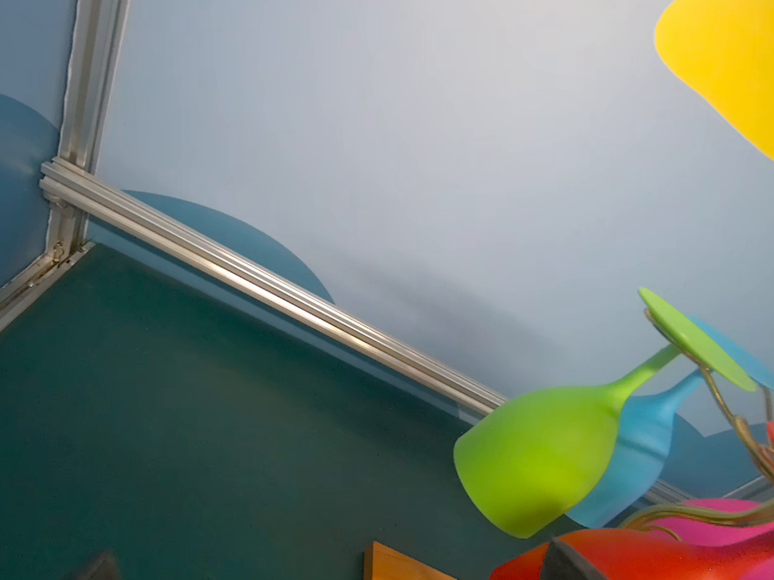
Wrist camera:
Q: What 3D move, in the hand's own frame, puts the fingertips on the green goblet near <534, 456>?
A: 0.138 meters right, 0.107 meters down, 0.147 meters forward.
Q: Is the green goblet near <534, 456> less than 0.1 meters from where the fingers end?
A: No.
